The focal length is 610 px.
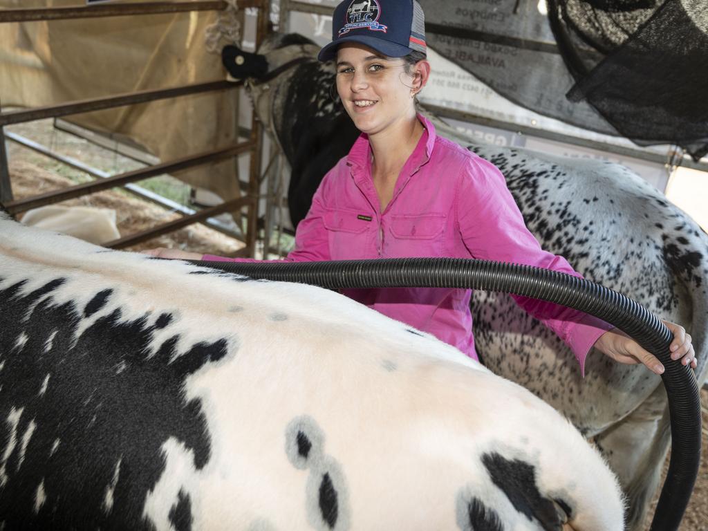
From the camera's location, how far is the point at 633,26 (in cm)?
262

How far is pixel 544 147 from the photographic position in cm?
325

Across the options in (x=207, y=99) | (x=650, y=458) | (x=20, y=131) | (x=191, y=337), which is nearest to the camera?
(x=191, y=337)

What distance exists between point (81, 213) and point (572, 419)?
3.10 meters

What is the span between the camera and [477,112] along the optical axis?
3338 mm

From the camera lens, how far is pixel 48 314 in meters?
1.09

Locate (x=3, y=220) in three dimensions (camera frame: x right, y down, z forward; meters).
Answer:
(-0.83, -0.11, 1.45)

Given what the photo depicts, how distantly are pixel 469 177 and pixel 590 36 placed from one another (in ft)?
5.70

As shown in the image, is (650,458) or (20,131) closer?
(650,458)

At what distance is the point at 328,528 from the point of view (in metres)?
0.78

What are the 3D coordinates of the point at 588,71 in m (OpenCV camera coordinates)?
(1.08, -0.89, 2.83)

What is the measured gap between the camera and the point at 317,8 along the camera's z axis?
3580mm

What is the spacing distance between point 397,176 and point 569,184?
895 mm

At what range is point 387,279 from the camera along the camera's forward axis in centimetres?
125

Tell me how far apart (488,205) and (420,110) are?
188cm

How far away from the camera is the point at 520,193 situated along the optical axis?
228 centimetres

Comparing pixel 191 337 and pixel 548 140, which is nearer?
pixel 191 337

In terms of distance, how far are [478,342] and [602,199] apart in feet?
2.26

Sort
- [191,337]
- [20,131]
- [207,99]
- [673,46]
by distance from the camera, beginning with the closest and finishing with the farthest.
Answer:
[191,337]
[673,46]
[207,99]
[20,131]

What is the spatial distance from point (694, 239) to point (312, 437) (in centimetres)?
158

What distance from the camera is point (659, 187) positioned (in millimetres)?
3072

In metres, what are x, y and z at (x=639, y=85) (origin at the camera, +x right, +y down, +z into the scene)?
(1.26, -0.79, 2.69)

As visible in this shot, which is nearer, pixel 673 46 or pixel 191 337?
pixel 191 337
